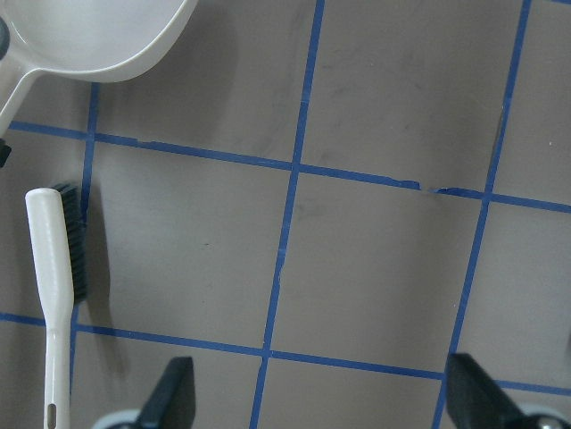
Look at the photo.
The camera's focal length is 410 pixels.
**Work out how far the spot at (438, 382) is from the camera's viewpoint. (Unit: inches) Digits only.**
21

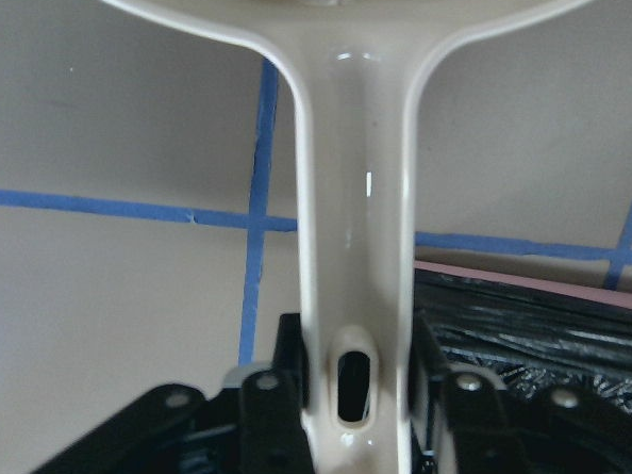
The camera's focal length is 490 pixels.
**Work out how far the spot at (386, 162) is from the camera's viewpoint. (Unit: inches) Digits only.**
6

